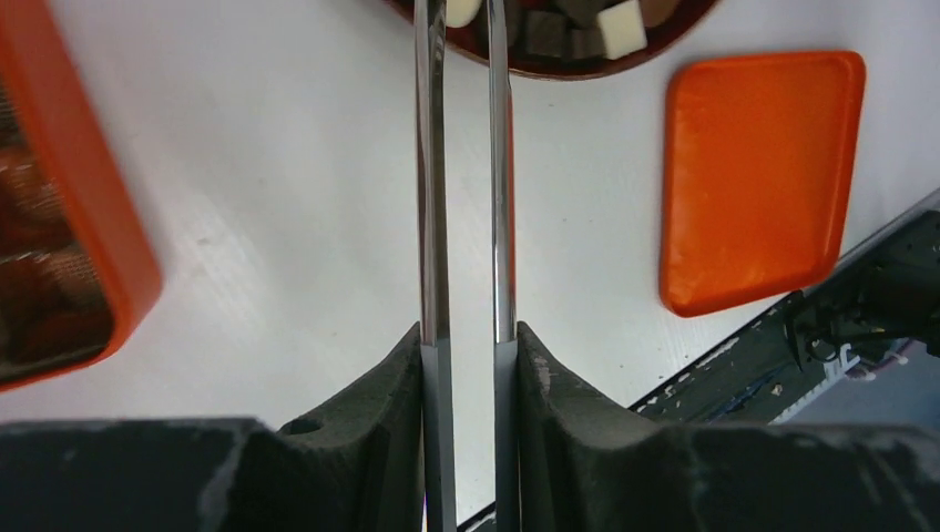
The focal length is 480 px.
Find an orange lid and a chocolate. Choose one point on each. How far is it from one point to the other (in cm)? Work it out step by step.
Orange lid: pixel (762, 110), depth ≈ 35.1 cm
Chocolate: pixel (547, 39), depth ≈ 26.5 cm
Difference across the image ≈ 17.2 cm
Depth difference = 35.1 - 26.5 = 8.6 cm
Total distance = √(difference across the image² + depth difference²) = √(17.2² + 8.6²) = 19.2 cm
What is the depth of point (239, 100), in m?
0.237
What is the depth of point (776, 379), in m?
0.440
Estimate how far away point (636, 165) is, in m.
0.330
